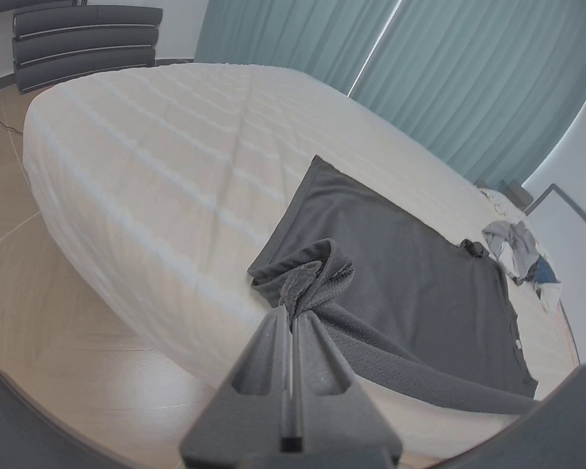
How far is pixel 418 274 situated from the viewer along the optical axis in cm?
29.9

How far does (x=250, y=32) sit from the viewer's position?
135.4 cm

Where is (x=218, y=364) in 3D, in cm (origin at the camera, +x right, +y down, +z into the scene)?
(-8.3, 15.0, 22.0)

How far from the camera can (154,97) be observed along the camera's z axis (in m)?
0.306

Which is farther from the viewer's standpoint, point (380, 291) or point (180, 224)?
point (380, 291)

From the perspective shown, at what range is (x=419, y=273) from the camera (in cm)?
30.2

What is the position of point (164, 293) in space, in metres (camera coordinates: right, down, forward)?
(-0.120, 0.059, 0.181)

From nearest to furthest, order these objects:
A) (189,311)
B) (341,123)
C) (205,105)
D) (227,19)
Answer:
(189,311)
(205,105)
(341,123)
(227,19)

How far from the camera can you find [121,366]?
371 millimetres

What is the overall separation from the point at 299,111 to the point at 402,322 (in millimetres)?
568

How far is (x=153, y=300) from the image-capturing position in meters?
0.191

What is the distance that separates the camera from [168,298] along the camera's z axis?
0.595 feet

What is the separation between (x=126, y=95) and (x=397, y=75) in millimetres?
1701

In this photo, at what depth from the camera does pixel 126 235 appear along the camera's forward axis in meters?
0.176

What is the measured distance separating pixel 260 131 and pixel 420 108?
1563 mm

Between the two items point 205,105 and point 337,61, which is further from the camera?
point 337,61

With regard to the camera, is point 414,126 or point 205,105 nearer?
point 205,105

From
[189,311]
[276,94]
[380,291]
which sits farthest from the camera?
[276,94]

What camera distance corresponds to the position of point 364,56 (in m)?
1.202

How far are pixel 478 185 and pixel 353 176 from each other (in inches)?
70.74

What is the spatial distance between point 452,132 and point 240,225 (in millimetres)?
1854

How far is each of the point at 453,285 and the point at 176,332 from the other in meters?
0.427

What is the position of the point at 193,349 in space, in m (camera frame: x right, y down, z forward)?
(-0.113, 0.135, 0.220)
